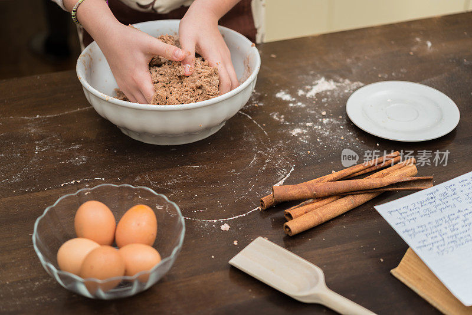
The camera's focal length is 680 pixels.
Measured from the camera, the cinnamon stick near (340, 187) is 80.4 centimetres away.
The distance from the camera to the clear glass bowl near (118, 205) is 75.8 centimetres.
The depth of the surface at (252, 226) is 78.3 centimetres.
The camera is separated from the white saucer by 96.3 centimetres.
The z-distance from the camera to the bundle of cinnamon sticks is 80.4 centimetres.
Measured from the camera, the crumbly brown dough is 87.1 centimetres away.
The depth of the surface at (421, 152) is 89.2 centimetres.
